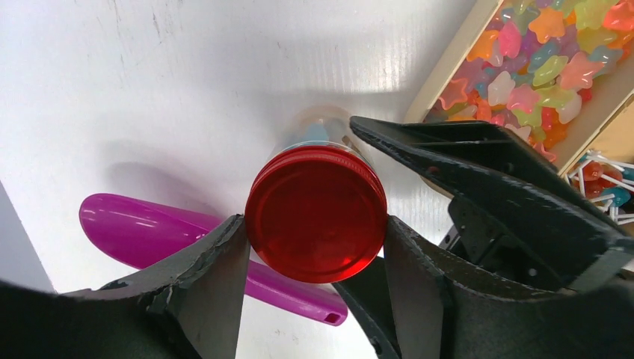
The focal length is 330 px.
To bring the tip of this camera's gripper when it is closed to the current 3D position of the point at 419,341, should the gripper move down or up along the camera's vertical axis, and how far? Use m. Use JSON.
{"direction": "down", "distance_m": 0.028}

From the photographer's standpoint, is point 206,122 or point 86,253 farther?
point 86,253

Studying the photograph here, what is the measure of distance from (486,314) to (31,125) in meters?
0.34

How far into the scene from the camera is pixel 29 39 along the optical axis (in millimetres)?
232

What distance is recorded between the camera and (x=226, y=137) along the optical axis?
0.25 m

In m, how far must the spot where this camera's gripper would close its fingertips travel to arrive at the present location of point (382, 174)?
0.12

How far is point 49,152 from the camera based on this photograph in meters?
0.27

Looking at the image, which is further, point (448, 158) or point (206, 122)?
point (206, 122)

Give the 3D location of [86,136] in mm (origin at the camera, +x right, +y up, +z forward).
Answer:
(-189, 37, 258)

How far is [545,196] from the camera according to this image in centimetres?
11.5

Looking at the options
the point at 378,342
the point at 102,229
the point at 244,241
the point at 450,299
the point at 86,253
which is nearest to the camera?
the point at 450,299

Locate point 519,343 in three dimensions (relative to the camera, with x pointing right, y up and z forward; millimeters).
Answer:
(32, -26, 52)

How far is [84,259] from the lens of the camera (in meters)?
0.31

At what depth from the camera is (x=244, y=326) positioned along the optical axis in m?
0.33

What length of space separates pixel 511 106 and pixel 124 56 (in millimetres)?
270

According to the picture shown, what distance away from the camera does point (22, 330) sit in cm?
3.9

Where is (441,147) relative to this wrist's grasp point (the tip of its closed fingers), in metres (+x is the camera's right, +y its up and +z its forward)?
(0.061, 0.036, 0.011)

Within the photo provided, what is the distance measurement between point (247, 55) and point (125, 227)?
15.2 cm

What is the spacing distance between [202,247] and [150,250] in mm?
178

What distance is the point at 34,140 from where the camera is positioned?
26.2cm

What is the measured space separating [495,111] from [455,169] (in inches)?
3.84

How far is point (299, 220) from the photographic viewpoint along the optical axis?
0.455 feet

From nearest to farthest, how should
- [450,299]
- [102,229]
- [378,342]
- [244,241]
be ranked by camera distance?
[450,299]
[244,241]
[378,342]
[102,229]

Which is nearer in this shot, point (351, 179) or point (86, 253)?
point (351, 179)

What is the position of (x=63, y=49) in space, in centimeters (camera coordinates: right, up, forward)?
(-18.7, 9.7, 23.3)

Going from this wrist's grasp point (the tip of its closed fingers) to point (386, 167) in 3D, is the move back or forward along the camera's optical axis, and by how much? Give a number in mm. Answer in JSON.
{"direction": "forward", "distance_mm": 109}

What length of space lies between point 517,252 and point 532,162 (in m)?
0.04
